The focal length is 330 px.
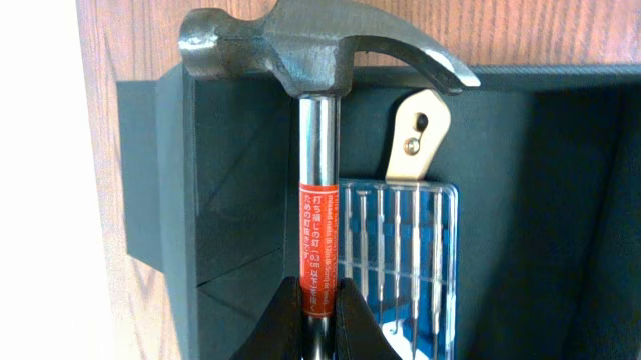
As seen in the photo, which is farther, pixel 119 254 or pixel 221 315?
pixel 119 254

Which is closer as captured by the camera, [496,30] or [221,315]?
[496,30]

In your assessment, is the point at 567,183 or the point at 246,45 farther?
the point at 567,183

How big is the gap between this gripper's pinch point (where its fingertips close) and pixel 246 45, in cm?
7.1

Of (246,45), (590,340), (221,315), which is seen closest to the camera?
(246,45)

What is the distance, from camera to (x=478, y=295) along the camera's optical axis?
0.576 feet

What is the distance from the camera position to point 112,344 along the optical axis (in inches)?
17.73

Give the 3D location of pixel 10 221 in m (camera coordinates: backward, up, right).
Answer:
(-0.345, -0.044, -0.335)

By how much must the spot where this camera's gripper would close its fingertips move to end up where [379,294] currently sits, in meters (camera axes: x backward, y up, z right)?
(-0.083, -0.029, 0.032)

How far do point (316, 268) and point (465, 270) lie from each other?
5.08 inches

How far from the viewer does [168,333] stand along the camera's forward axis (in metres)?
0.37

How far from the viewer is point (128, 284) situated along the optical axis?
1.314ft

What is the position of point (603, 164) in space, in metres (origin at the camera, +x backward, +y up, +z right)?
(-0.140, 0.007, 0.122)

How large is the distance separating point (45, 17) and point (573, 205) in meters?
0.50

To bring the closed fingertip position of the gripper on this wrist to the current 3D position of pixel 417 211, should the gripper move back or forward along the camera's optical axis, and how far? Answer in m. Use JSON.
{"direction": "forward", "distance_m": 0.067}

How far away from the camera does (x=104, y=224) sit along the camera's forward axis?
0.41m

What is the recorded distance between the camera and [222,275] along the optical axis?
19.9 centimetres

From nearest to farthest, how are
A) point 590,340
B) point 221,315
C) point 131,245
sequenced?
point 590,340
point 221,315
point 131,245

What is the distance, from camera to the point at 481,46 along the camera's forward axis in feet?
0.53

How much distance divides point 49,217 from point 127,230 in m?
0.09

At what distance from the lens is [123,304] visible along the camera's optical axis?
417mm

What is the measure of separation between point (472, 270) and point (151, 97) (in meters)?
0.32

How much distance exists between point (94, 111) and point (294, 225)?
12.41 inches

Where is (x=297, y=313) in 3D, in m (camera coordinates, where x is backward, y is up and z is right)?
(-0.075, -0.031, -0.006)

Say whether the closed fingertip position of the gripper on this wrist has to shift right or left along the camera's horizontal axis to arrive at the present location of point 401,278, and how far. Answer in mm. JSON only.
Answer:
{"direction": "right", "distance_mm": 42}

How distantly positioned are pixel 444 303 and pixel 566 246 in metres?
0.06

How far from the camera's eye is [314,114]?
3.00 inches
